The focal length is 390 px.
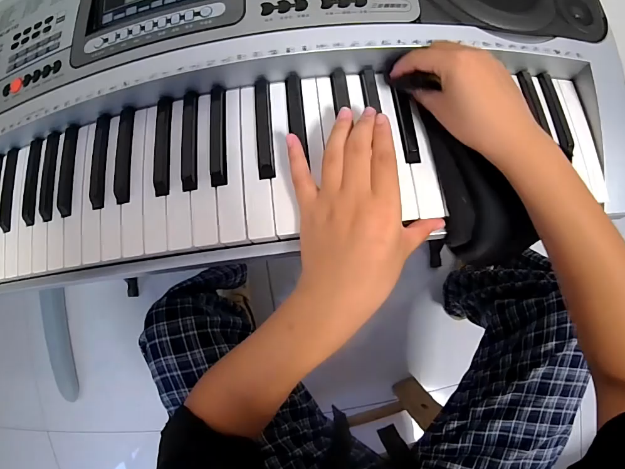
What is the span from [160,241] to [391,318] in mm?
709

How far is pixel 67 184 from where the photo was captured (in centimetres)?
31.7

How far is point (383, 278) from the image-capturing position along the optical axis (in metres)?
0.262

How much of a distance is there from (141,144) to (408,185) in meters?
0.242

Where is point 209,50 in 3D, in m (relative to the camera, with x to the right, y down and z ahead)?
(-0.091, -0.158, 0.297)

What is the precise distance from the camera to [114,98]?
0.324 metres

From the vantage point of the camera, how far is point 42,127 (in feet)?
1.069

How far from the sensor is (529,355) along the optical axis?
1.384ft

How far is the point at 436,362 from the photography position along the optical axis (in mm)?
855

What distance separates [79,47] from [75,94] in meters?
0.051

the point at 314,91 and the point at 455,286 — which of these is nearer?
the point at 314,91

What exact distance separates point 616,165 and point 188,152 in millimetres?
417

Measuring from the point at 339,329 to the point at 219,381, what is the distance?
0.124 metres

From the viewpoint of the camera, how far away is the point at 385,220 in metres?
0.255

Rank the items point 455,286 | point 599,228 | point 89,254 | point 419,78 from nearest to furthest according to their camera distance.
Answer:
point 599,228, point 419,78, point 89,254, point 455,286

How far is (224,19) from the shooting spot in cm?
29.4

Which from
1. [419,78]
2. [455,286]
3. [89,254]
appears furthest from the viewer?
[455,286]

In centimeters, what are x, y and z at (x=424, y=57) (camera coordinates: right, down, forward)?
(8.2, -13.8, 26.5)

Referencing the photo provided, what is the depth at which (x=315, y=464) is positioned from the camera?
0.435 m

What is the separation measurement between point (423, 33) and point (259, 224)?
21.6 cm

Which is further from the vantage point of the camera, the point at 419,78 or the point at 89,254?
the point at 89,254

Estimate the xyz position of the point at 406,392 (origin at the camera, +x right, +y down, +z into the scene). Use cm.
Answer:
(20.8, 35.8, 79.9)

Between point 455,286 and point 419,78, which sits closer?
point 419,78
